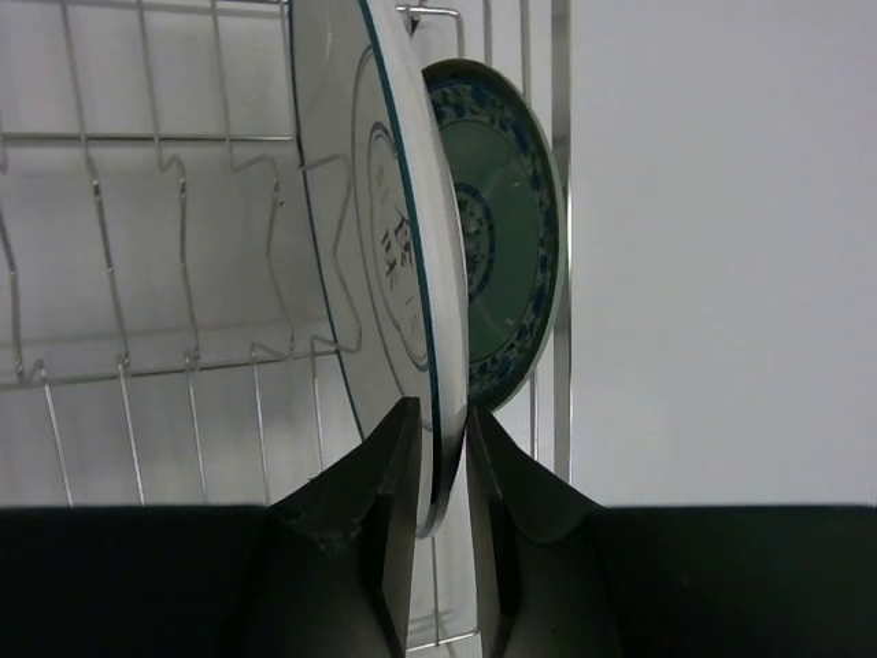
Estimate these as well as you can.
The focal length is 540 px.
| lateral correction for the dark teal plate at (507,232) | right |
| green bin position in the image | green bin not found |
